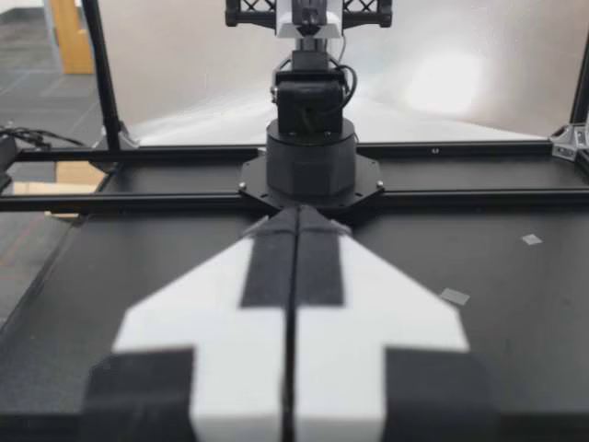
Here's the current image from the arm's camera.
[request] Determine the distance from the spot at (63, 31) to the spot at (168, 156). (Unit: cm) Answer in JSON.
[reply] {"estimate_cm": 339.6}
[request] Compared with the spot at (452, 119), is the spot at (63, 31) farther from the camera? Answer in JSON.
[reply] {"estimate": true}
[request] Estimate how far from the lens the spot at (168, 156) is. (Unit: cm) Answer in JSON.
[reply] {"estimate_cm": 100.6}
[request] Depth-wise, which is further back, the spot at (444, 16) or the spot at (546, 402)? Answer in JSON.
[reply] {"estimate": "spot at (444, 16)"}
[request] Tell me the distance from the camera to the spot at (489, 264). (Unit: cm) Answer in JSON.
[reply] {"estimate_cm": 69.1}
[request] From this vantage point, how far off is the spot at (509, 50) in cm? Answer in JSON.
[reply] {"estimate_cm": 110.2}
